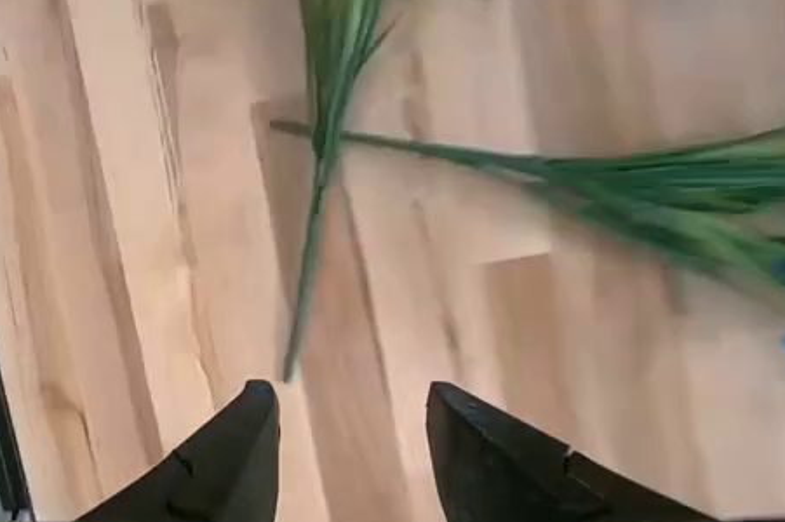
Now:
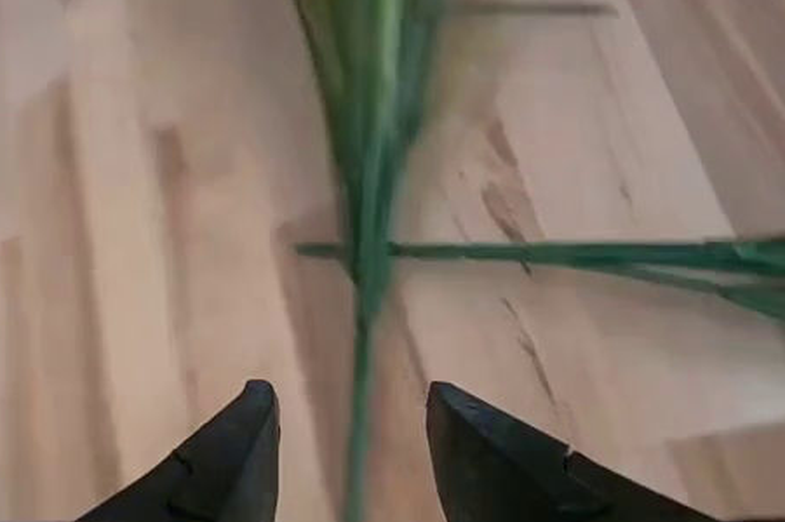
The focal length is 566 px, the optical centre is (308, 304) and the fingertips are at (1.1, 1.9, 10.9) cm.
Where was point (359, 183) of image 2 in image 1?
[325, 83]
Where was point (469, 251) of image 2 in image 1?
[391, 143]
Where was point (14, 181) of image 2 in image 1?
out of view
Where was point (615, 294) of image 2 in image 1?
[469, 180]
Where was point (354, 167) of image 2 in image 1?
[322, 70]
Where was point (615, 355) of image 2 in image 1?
[465, 217]
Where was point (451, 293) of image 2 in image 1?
[377, 170]
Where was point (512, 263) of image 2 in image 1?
[415, 153]
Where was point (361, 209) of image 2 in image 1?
[328, 109]
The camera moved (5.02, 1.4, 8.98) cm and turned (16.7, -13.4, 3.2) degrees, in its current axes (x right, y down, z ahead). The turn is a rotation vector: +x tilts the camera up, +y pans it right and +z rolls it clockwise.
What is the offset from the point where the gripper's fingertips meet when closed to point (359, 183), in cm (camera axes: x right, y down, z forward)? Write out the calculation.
Match in image 1: (325, 83)
Lens distortion: small
With the camera's turn undone = (325, 83) rotated by (-16.7, 13.4, -3.2) degrees = (448, 251)
Shift in x = 448 - 359 = 89 px
Pixels from centre = 448 - 308 = 140 px
Depth = (focal length * move right - pixels from centre * move ahead) / shift = (566 * 5.02 - 140 * 8.98) / 89 = (2841.32 - 1257.2) / 89 = 1584.12 / 89 = 17.8 cm
Right of the camera = (x - centre x) * depth / focal length = (359 - 308) * 17.8 / 566 = 1.6 cm
Down from the camera = (y - centre y) * depth / focal length = (183 - 304) * 17.8 / 566 = -3.8 cm
From the fingertips = (right, down, depth) - fingertips = (1.6, -3.8, 17.8) - (1.1, 1.9, 10.9) = (0.5, -5.7, 6.9) cm
Would the fingertips close on that exact spot? no
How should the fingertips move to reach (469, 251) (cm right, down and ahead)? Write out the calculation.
Match in image 1: (391, 143)
Lens distortion: small
With the camera's turn undone = (391, 143) rotated by (-16.7, 13.4, -3.2) degrees = (523, 300)
Shift in x = 523 - 469 = 54 px
Pixels from centre = 523 - 308 = 215 px
Depth = (focal length * move right - pixels from centre * move ahead) / shift = (566 * 5.02 - 215 * 8.98) / 54 = (2841.32 - 1930.7) / 54 = 910.62 / 54 = 16.9 cm
Right of the camera = (x - centre x) * depth / focal length = (469 - 308) * 16.9 / 566 = 4.8 cm
Down from the camera = (y - centre y) * depth / focal length = (251 - 304) * 16.9 / 566 = -1.6 cm
From the fingertips = (right, down, depth) - fingertips = (4.8, -1.6, 16.9) - (1.1, 1.9, 10.9) = (3.7, -3.5, 6.0) cm
Would the fingertips close on that exact spot? no
